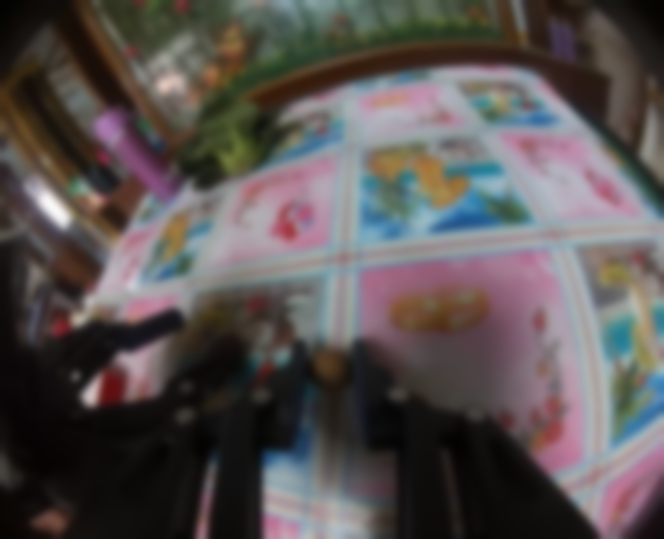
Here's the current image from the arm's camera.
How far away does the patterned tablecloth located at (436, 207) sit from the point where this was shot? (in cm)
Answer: 15.9cm
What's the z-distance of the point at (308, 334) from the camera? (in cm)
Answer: 14.3cm
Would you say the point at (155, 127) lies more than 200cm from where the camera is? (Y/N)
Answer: N
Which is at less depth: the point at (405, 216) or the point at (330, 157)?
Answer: the point at (405, 216)
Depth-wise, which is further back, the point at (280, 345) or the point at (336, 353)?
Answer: the point at (280, 345)
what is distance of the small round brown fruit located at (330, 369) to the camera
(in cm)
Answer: 10.8cm
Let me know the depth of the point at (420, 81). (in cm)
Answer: 26.9cm
